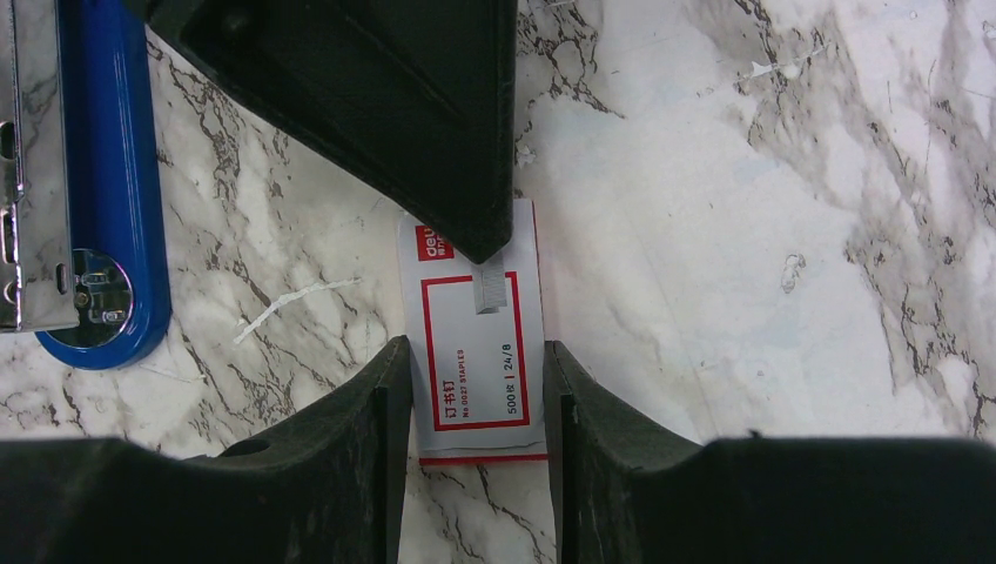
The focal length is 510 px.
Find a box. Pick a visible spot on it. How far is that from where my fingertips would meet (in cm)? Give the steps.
Where the fingertips would meet: at (482, 350), depth ≈ 14.9 cm
Box: at (480, 388), depth ≈ 14.2 cm
Ahead = object depth − fingertip depth = 14.2 − 14.9 = -0.7 cm
Right of the fingertips ≈ 0.0 cm
Down from the fingertips ≈ 1.0 cm
Total distance = √(ahead² + right² + down²) = √((-0.7)² + 0.0² + 1.0²) = 1.2 cm
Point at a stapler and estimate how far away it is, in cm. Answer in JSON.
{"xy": [112, 175], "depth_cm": 14.4}
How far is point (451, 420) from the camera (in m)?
0.142
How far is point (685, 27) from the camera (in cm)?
15.1
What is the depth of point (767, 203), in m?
0.153
